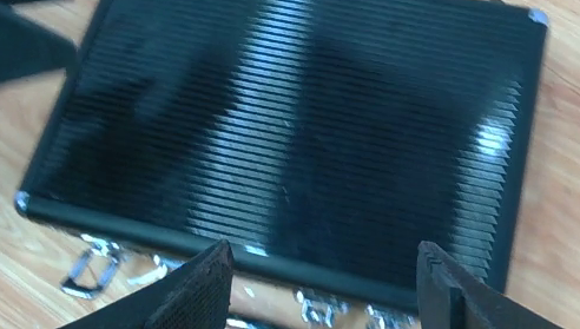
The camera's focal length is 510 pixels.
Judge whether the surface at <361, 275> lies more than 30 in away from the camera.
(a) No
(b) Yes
(a)
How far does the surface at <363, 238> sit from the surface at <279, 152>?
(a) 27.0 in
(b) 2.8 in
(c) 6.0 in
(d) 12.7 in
(b)
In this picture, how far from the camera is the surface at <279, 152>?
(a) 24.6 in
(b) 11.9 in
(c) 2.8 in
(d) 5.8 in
(b)
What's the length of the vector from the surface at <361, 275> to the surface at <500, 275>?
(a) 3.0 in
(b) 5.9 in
(a)
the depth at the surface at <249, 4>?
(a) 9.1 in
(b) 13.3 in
(b)
